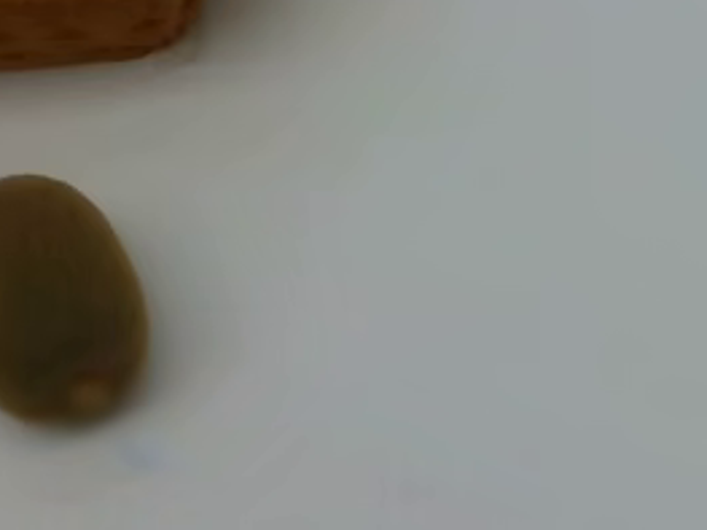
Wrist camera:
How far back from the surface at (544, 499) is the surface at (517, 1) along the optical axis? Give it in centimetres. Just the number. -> 13.7
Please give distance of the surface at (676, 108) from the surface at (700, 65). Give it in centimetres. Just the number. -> 2.3
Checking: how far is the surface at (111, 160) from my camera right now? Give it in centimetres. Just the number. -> 52.4
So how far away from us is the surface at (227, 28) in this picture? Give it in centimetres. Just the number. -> 56.4
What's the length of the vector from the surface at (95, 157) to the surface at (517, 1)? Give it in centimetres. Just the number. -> 15.7
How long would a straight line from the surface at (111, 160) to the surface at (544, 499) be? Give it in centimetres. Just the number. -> 18.7
